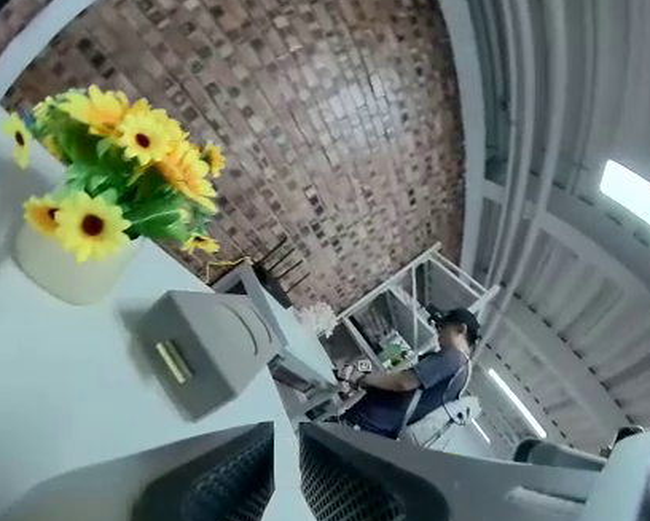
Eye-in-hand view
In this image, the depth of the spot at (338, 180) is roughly 123.3 cm.
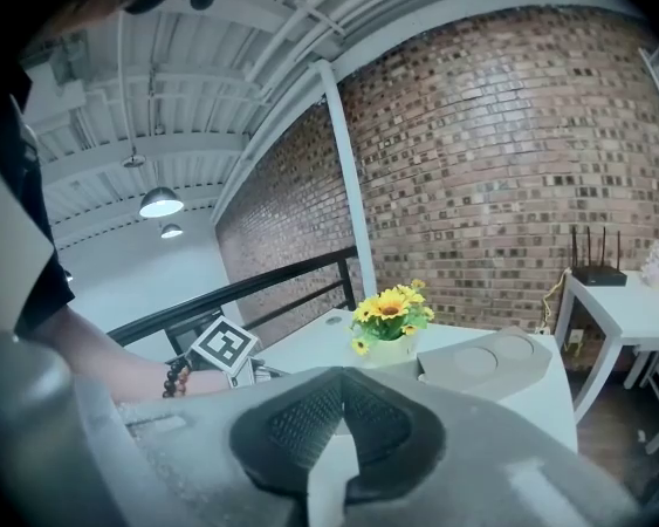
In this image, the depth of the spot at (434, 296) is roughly 103.7 cm.
